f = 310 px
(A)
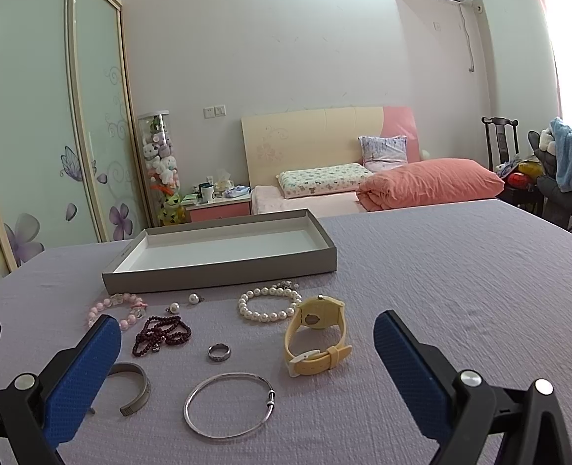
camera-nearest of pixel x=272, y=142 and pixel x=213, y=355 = pixel x=213, y=355
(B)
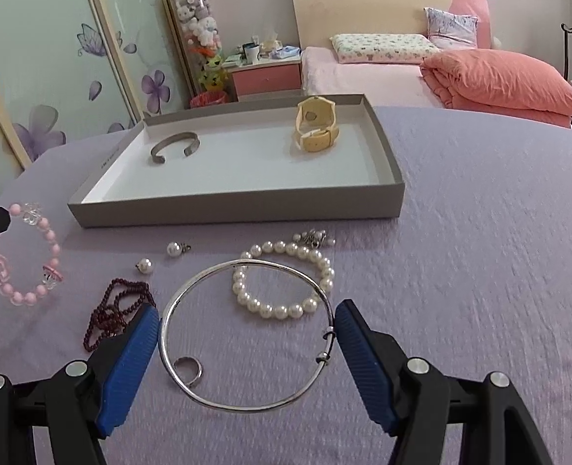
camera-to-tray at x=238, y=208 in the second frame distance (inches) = 10
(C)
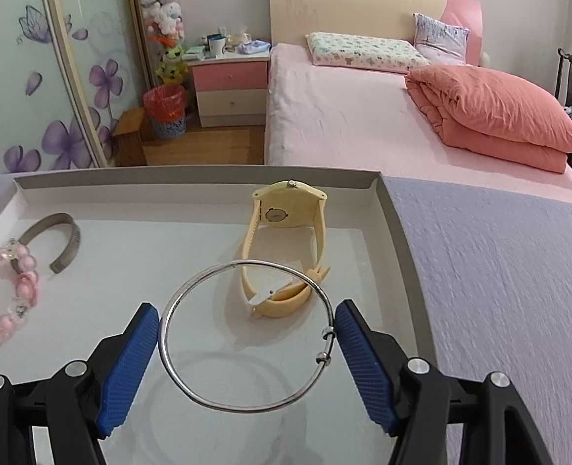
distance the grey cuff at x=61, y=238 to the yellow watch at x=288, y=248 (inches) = 7
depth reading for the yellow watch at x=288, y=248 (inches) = 8
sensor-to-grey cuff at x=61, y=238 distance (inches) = 8
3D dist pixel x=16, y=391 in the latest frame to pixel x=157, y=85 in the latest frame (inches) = 85
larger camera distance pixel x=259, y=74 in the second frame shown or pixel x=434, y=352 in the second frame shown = pixel x=259, y=74 in the second frame shown
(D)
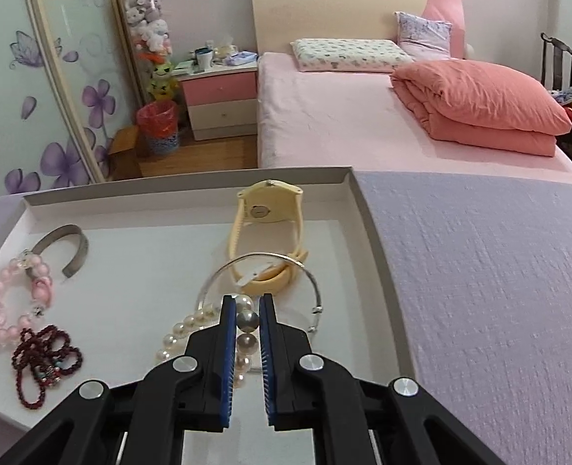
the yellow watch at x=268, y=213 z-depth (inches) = 9
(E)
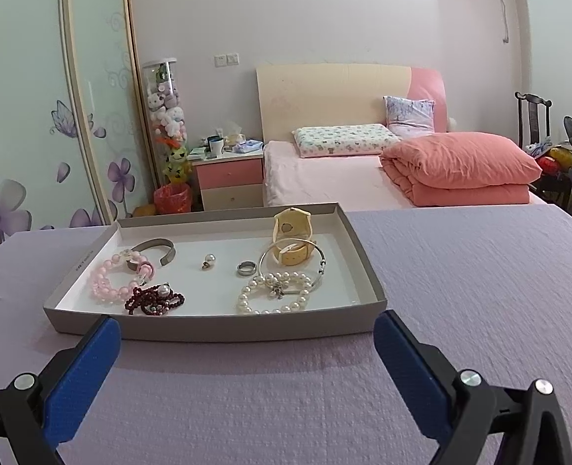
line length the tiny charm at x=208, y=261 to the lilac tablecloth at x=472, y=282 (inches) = 12
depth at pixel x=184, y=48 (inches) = 73
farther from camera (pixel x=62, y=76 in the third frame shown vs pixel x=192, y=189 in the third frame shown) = pixel x=62, y=76 in the third frame shown
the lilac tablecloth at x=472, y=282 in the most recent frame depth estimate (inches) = 12
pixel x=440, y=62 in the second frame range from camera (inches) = 42
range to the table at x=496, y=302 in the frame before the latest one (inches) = 7
